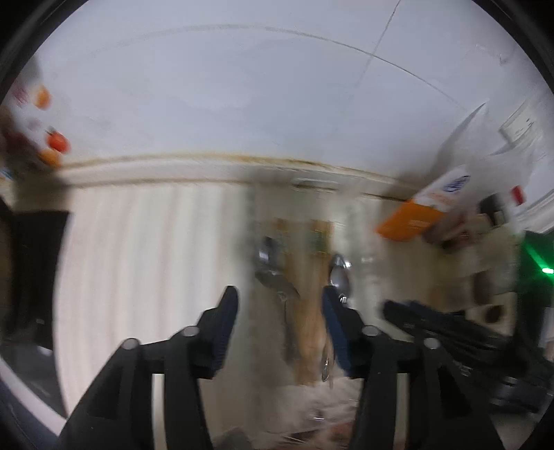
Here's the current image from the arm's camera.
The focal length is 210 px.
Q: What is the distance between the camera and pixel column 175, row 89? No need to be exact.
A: Looks like 18 centimetres.
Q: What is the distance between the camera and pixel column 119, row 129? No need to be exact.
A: Looks like 21 centimetres.
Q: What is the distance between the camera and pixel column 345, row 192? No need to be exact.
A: Looks like 36 centimetres.
